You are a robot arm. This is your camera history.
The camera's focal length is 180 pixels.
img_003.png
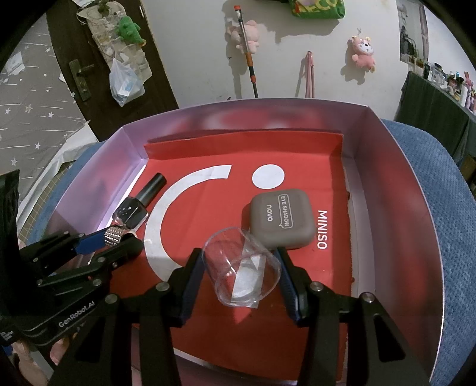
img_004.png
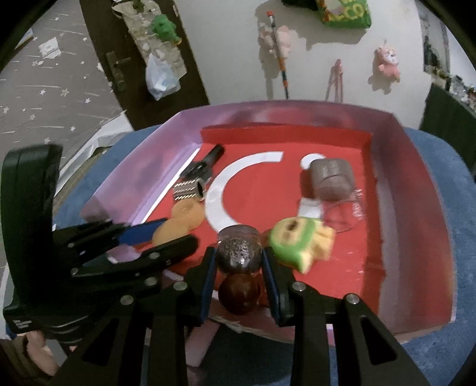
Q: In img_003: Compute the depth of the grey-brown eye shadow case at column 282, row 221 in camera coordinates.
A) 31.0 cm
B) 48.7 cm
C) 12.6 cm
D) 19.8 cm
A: C
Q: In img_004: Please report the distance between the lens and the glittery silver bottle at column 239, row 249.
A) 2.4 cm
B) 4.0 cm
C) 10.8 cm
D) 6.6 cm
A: C
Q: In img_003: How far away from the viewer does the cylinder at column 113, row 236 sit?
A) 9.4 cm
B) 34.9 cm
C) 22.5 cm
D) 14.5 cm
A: D
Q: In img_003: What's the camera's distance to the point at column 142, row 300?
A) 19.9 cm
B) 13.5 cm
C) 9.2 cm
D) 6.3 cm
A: D
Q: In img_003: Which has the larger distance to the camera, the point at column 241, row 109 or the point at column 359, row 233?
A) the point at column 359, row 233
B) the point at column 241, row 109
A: B
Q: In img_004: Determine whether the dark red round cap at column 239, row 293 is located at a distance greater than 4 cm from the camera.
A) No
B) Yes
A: B
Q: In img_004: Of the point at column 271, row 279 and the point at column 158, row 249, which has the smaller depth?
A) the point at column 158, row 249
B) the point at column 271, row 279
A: B
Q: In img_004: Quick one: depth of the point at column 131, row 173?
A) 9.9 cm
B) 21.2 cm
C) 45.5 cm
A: B
